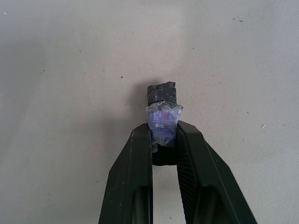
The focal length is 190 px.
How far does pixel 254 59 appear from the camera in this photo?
0.375 feet

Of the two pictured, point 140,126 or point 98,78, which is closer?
point 140,126

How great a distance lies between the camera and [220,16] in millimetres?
117

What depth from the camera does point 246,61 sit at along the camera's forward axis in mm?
114

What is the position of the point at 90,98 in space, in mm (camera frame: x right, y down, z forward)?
(-34, -8, 113)

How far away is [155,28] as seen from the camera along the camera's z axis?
4.63 inches

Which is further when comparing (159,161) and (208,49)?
(208,49)

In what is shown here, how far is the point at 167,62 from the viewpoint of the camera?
0.377 ft

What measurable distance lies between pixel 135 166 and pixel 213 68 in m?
0.081

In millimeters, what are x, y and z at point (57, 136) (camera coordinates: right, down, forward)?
(-54, 15, 111)

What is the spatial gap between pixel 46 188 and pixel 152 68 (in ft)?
0.320

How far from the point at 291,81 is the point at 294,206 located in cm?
7.4

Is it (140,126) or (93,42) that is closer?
(140,126)

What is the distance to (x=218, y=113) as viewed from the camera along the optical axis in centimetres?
11.0

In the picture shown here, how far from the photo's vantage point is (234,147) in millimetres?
108

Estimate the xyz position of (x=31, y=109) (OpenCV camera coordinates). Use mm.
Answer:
(-71, -1, 113)

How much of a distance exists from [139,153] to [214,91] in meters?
0.068

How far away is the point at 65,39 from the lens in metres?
0.118

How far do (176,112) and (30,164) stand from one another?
9.3 cm

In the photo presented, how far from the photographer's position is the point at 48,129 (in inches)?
4.39
